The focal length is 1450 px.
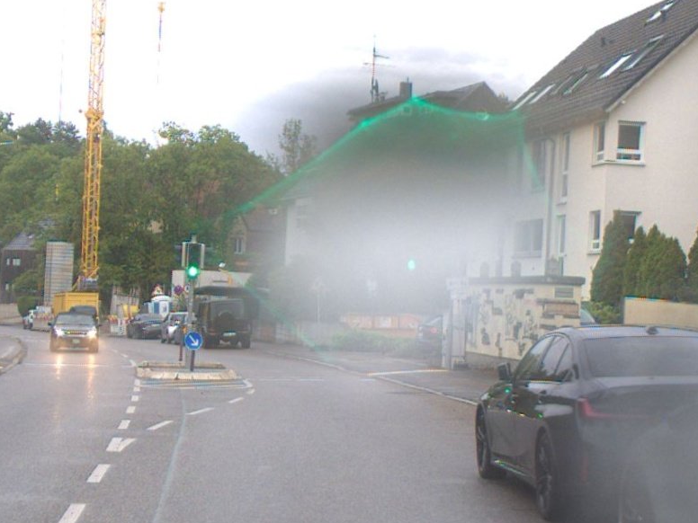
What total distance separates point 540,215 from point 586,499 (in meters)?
43.7

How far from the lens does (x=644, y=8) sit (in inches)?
2333

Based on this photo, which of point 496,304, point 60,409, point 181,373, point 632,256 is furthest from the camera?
point 632,256

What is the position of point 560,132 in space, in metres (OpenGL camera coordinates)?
(7.47, 4.34, -52.19)

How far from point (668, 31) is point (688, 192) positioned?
5.91 metres

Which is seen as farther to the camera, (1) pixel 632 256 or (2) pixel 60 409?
(1) pixel 632 256

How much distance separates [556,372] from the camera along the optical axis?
1056 cm

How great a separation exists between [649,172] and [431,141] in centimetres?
2444

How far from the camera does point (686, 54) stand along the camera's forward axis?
4833cm

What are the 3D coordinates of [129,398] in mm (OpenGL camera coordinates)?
(-3792, -2269, -24905)

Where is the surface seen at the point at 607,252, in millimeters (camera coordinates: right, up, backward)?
(8218, 236, -47024)

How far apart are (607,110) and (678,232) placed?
4.55 m

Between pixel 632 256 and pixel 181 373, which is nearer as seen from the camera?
pixel 181 373

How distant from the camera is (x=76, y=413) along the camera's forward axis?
839 inches

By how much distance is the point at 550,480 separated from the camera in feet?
37.4

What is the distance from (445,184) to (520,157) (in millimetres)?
16447

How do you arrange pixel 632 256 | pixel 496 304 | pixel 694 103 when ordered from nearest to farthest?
1. pixel 496 304
2. pixel 632 256
3. pixel 694 103

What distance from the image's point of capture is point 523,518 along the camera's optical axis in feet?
36.4

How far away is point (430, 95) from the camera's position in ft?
263

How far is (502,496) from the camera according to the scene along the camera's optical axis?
12.3 metres

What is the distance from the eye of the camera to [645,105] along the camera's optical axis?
48078 millimetres

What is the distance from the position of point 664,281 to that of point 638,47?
1295cm
